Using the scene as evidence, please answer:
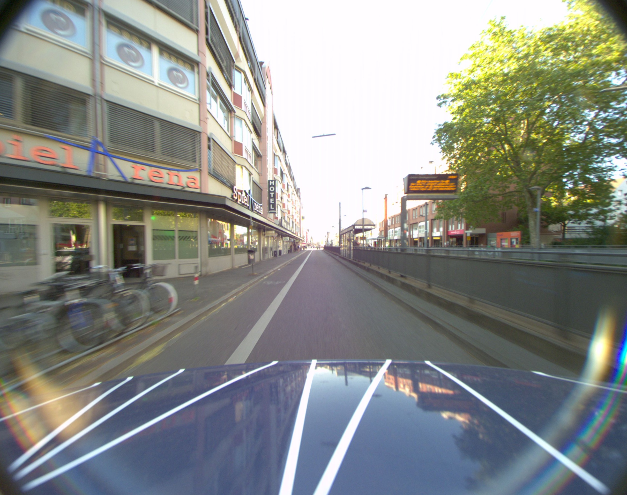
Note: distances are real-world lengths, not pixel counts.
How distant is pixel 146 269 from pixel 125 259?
7.52 feet

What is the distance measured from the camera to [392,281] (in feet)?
23.9

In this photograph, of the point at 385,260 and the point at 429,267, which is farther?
the point at 385,260

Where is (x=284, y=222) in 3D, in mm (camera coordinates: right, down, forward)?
(-3786, -3345, 27210)

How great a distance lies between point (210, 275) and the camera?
1066 centimetres

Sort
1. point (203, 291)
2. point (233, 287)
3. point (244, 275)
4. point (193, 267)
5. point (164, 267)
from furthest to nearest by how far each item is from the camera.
point (244, 275) → point (193, 267) → point (164, 267) → point (233, 287) → point (203, 291)

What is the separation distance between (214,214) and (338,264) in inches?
433

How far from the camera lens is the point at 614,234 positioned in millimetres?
18971

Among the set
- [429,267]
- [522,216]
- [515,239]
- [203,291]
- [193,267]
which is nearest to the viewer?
[429,267]

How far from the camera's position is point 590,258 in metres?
10.8

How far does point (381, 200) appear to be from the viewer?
74741 mm

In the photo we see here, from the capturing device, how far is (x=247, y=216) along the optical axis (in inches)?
506

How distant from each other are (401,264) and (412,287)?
94 cm

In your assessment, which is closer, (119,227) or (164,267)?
(119,227)

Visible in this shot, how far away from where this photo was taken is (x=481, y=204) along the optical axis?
1143 inches

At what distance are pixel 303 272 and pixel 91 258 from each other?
9297 mm

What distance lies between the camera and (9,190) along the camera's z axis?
585cm

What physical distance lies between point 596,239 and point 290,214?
121 ft

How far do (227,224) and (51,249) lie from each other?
7.12m

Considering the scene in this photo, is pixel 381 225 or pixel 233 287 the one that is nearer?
pixel 233 287

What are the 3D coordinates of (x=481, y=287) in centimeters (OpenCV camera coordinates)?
(267, 60, 352)

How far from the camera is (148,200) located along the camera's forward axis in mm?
7782

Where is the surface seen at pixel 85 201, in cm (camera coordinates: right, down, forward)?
(-741, -156, 710)
